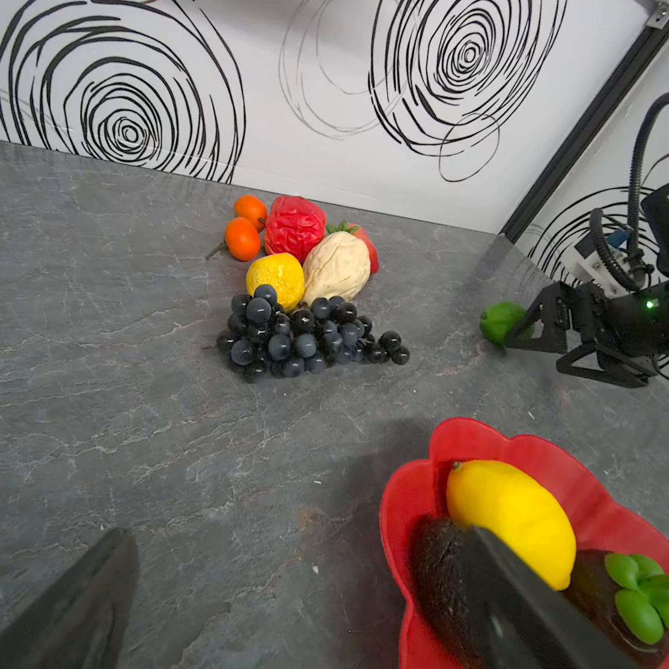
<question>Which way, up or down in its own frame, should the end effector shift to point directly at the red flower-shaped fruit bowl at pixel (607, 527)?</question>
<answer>down</answer>
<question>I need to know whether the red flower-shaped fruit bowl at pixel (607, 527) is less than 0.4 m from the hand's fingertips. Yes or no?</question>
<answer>yes</answer>
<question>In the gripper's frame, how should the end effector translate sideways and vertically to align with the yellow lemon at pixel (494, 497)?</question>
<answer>0.121 m right, 0.123 m down</answer>
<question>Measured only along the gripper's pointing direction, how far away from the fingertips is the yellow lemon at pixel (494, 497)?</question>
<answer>0.114 m</answer>
